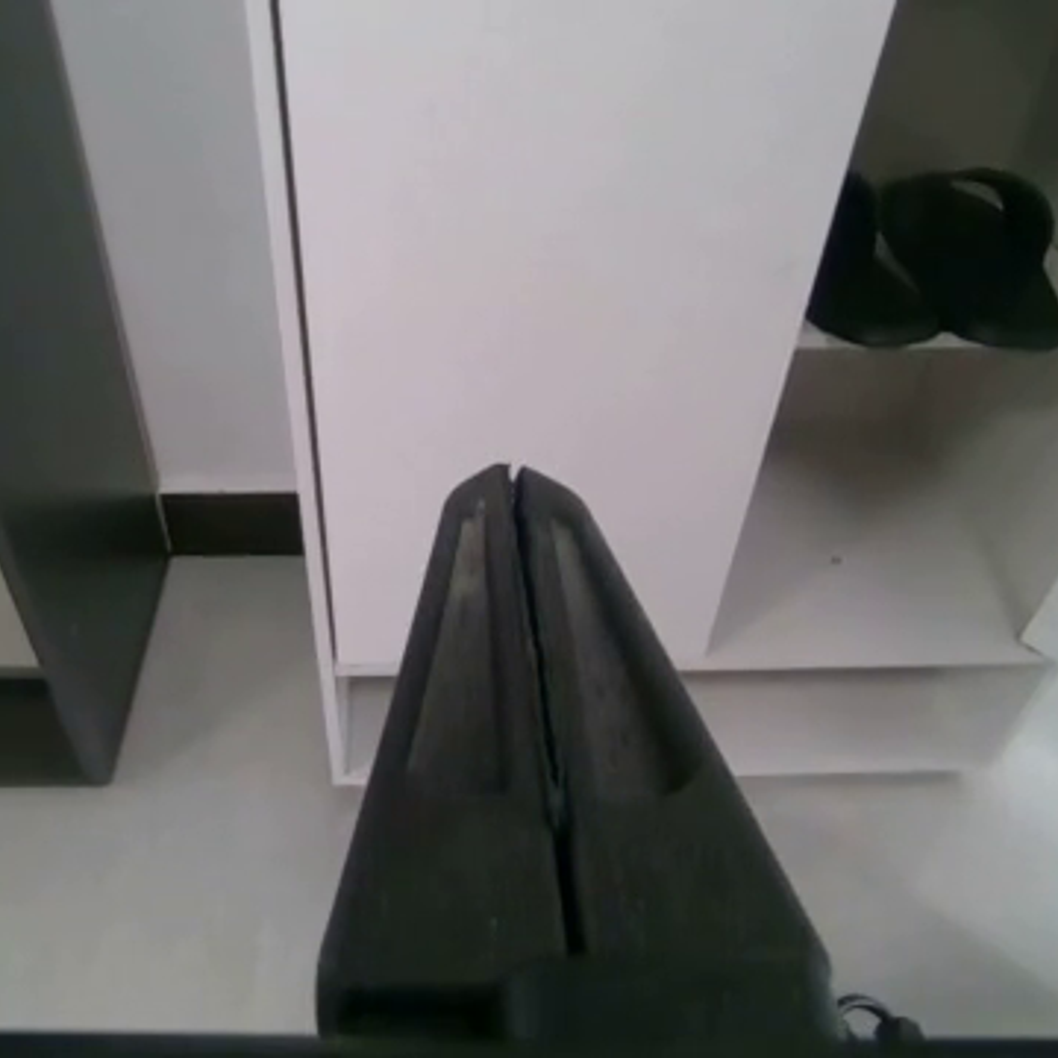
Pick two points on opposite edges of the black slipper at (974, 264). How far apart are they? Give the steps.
Physical size ≈ 8.4 cm
Endpoints: (909, 273), (1043, 255)
Size in pixels = √((1043 - 909)² + (273 - 255)²) = 135 px
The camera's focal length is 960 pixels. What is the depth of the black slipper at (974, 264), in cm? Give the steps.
Depth = focal length · physical size / size in pixels = 960 · 8.4 / 135 = 59.7 cm
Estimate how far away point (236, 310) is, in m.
0.78
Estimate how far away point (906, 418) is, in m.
0.84
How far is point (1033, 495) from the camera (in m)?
0.66
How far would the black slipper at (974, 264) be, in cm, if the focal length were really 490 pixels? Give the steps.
Depth = focal length · physical size / size in pixels = 490 · 8.4 / 135 = 30.5 cm
